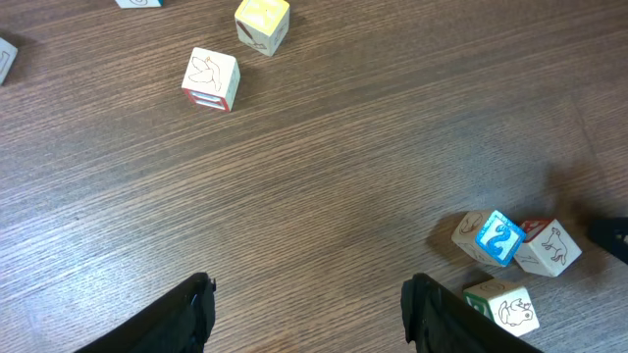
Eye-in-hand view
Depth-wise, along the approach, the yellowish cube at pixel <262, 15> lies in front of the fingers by 0.18 meters.
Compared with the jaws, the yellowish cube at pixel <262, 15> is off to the left.
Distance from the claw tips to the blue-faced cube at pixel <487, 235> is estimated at 0.17 meters.
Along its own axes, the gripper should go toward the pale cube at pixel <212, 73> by 0.07 meters to the left and 0.04 meters up.
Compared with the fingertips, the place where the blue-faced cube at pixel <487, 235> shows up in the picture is higher.
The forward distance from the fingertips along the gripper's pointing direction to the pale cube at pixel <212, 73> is 0.15 meters.
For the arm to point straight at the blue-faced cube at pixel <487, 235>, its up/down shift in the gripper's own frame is 0.06 meters down.
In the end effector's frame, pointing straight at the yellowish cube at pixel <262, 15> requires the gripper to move up.
